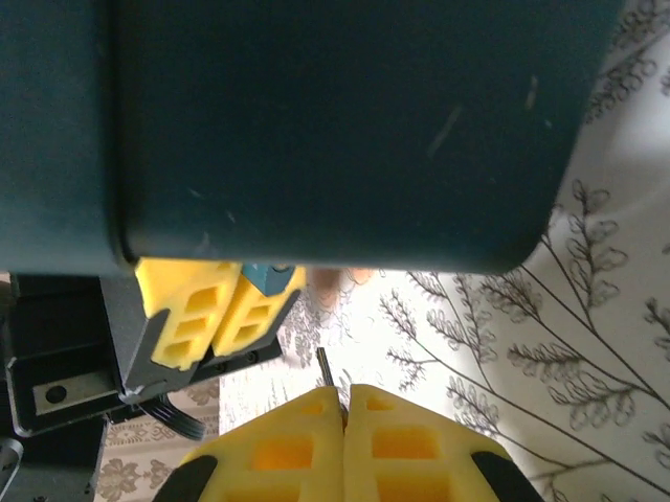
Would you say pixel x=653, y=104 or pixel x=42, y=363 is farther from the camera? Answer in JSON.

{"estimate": "pixel x=42, y=363"}

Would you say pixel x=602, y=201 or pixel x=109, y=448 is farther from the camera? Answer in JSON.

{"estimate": "pixel x=109, y=448"}

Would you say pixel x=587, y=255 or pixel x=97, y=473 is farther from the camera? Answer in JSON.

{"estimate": "pixel x=97, y=473"}

